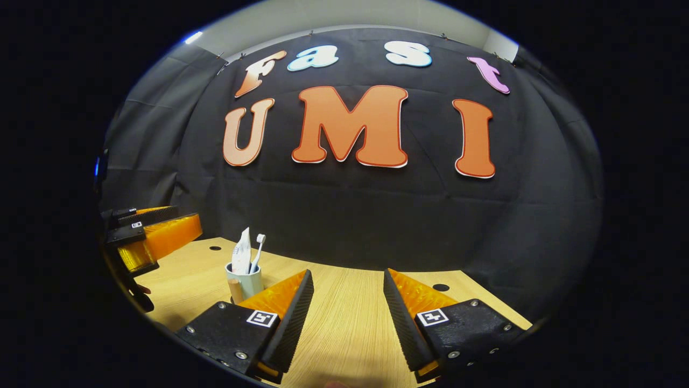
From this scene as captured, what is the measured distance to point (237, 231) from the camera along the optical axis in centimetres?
64.5

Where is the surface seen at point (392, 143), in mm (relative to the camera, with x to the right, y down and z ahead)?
(132, -178, 455)

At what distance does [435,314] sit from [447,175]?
47.3 centimetres

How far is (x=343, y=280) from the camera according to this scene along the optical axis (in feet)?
1.50

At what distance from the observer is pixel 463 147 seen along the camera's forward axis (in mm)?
407

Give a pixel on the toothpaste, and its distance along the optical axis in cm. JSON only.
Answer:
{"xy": [241, 252], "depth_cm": 28.3}

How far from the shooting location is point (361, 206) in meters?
0.51

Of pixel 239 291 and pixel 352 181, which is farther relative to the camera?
pixel 352 181

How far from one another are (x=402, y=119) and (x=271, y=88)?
0.52 m

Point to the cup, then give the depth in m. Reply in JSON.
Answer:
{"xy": [245, 283], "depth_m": 0.240}

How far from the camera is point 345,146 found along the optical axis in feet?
1.59

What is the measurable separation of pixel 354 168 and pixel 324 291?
39.1 centimetres

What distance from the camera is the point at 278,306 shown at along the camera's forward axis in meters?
0.08

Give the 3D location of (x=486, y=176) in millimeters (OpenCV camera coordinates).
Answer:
(433, -77, 400)

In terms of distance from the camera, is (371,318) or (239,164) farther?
(239,164)

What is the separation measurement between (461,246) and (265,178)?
28.44 inches

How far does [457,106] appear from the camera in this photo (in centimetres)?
38.6

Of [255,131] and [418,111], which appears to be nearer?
[418,111]

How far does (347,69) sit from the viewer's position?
439 millimetres
